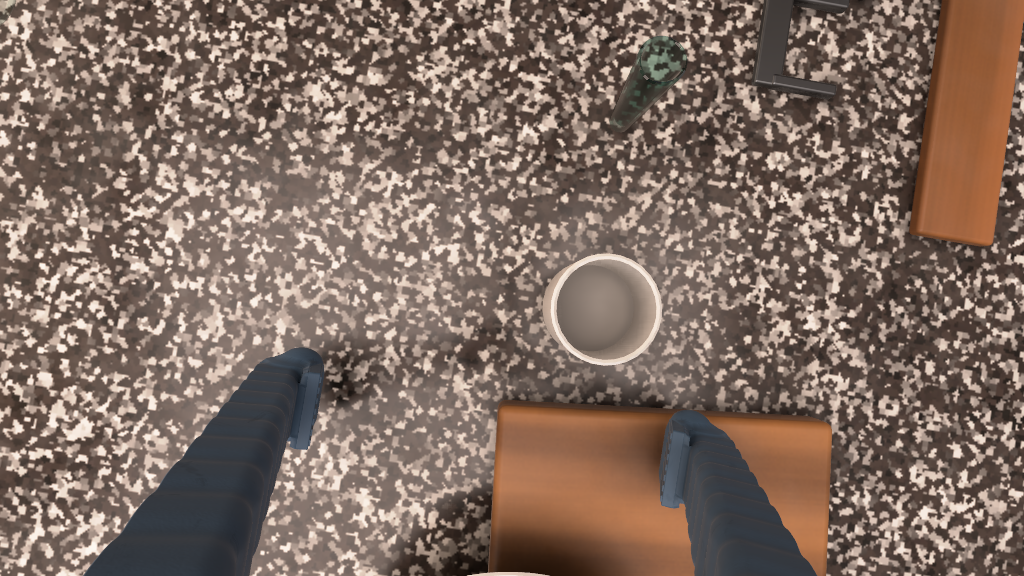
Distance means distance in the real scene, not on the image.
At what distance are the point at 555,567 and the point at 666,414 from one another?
109 millimetres

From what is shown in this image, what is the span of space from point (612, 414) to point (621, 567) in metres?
0.088

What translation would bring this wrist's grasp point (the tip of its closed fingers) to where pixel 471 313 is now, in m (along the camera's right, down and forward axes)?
(-0.015, -0.059, 0.030)

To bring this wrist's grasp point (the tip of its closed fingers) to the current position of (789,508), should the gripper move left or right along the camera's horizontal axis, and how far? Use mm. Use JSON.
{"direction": "right", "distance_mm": 174}

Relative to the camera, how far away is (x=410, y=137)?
1.067 ft

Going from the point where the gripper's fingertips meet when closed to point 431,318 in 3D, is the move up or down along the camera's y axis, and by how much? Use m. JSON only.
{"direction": "up", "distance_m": 0.056}

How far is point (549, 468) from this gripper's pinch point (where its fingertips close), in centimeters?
4.4

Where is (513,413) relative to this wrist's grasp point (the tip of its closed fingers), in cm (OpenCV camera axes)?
(1.2, -0.2, 0.6)

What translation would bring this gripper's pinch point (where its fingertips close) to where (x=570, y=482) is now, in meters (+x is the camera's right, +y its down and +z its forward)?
(0.045, 0.038, 0.006)

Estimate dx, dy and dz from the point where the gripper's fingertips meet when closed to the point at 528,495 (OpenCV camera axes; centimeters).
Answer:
(2.0, 4.5, 0.5)

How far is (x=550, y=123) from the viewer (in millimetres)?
328

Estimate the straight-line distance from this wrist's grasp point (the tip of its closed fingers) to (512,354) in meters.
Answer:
0.047

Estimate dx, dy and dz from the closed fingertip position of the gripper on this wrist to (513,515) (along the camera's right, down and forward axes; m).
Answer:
(0.012, 0.056, 0.004)

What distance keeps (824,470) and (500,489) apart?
191 millimetres

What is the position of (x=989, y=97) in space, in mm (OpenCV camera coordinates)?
(303, -121, 327)

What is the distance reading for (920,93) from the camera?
13.23 inches

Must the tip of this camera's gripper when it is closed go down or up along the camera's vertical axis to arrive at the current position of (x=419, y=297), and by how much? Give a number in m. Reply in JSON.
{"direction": "up", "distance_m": 0.069}

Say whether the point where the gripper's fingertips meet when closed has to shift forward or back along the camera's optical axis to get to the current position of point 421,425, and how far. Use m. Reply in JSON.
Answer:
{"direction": "forward", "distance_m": 0.028}

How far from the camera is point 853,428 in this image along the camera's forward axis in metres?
0.329

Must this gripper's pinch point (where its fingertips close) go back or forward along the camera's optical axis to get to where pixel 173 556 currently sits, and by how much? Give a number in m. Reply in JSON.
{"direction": "back", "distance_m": 0.204}
